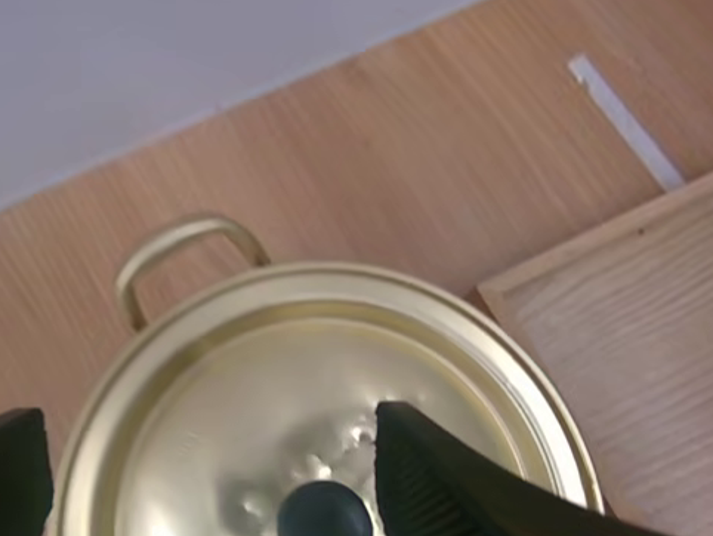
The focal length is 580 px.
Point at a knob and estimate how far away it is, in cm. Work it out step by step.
Position in the image: (324, 530)
Edges: (277, 530), (373, 530)
Size in pixels = 373 - 277 = 96 px
Actual size ≈ 2.6 cm
Depth = focal length · actual size / size in pixels = 580 · 2.6 / 96 = 15.7 cm
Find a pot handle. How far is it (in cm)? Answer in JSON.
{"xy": [178, 234], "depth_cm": 19.0}
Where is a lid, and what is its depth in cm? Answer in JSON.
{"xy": [225, 462], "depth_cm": 18.9}
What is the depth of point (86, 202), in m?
0.298
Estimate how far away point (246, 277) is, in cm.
20.1
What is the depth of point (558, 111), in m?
0.308
